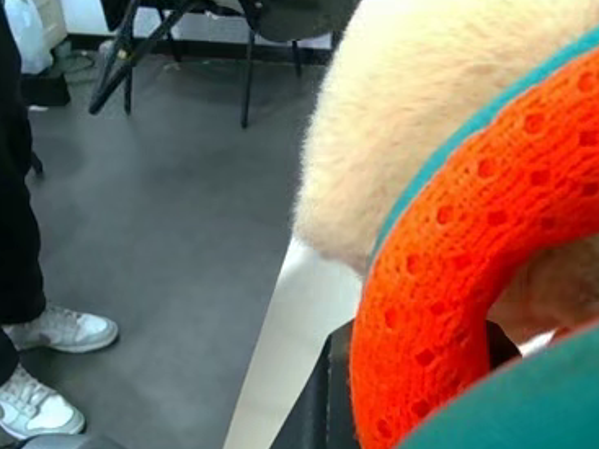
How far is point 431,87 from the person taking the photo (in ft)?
0.286

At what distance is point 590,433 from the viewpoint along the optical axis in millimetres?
48

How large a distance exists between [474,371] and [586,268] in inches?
1.34

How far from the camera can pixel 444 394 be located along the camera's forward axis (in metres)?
0.060

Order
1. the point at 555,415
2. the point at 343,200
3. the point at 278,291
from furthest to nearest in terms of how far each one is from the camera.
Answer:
the point at 278,291 > the point at 343,200 > the point at 555,415

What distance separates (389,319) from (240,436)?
29.1 cm

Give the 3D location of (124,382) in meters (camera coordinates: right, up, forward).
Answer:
(-0.314, -0.287, 1.174)

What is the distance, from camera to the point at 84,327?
122.6cm

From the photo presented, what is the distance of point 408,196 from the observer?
0.061m

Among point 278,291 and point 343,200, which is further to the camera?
point 278,291

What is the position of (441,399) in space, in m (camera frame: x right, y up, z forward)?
(0.014, -0.017, 0.060)

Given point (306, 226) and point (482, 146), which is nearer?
point (482, 146)

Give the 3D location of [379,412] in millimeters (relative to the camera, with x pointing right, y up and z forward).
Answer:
(8, -18, 61)

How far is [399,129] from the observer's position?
9.0cm

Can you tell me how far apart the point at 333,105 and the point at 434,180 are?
42 mm

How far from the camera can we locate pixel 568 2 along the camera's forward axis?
85mm

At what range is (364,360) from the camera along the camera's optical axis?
0.061m

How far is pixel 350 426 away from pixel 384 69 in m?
0.050

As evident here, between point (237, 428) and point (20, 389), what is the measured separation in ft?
2.971

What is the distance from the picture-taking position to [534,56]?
3.46 inches

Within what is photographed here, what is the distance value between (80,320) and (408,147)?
123.6 centimetres

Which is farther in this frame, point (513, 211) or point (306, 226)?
point (306, 226)

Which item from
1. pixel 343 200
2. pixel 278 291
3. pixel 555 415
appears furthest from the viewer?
pixel 278 291
